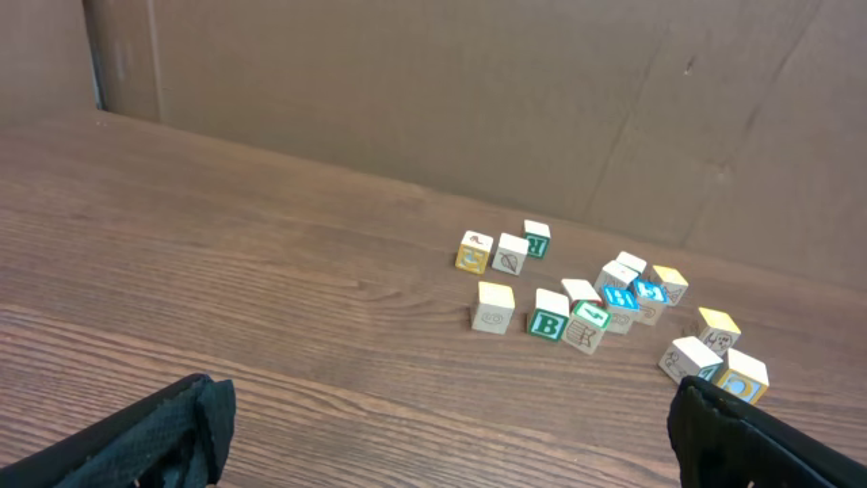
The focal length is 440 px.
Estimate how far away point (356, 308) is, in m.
0.374
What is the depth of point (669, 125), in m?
0.554
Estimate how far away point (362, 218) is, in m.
0.508
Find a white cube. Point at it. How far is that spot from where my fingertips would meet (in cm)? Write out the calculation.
Where the fingertips would meet: pixel (431, 401), depth ≈ 9.5 cm
White cube: pixel (691, 359), depth ≈ 36.0 cm
Ahead = object depth - fingertip depth = 36.0 - 9.5 = 26.5 cm
Right of the fingertips ≈ 21.2 cm
Down from the fingertips ≈ 6.0 cm
Straight-line distance = sqrt(ahead^2 + right^2 + down^2) = sqrt(26.5^2 + 21.2^2 + 6.0^2) = 34.5 cm
